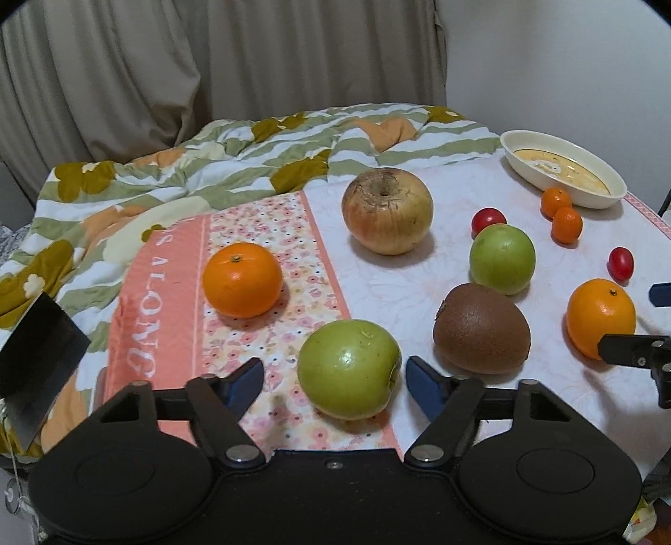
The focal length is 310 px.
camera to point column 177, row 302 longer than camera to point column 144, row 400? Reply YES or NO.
YES
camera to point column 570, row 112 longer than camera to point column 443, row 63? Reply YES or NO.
NO
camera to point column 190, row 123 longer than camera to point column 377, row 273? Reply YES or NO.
YES
